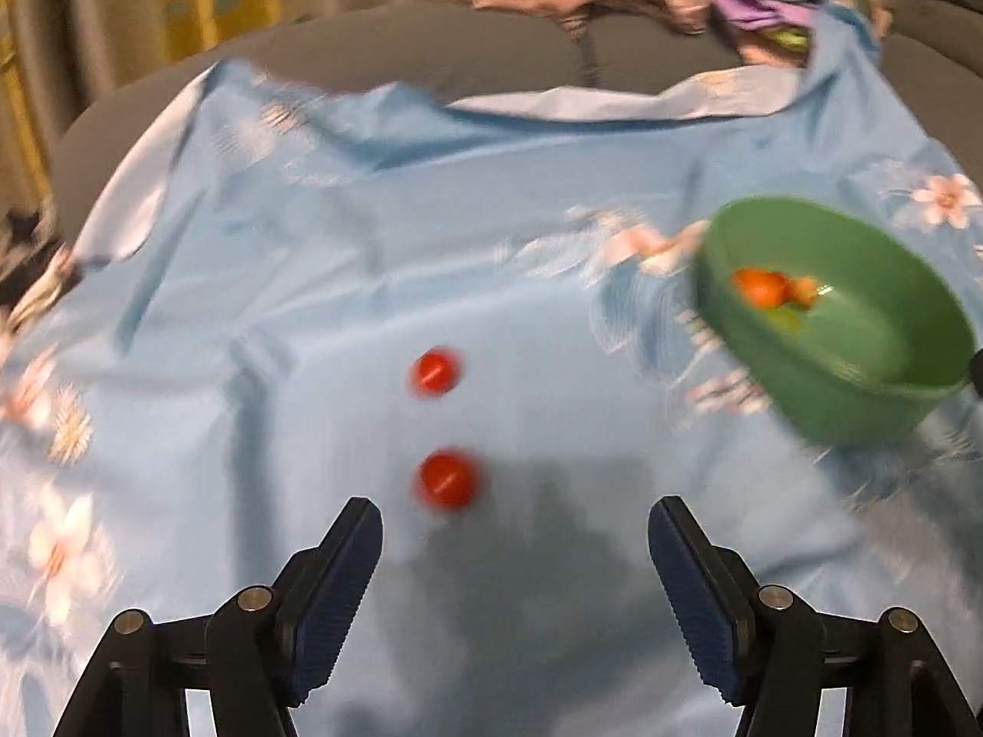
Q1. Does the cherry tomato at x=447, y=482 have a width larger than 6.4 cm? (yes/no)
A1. no

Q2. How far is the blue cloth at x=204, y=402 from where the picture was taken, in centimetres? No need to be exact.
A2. 23 cm, roughly.

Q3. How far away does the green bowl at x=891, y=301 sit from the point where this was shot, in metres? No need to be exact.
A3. It's roughly 0.29 m from the lens.

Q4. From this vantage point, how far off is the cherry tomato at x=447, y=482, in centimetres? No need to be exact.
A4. 21 cm from the camera.

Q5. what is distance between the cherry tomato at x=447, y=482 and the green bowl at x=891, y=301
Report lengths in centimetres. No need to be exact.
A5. It's about 36 cm.

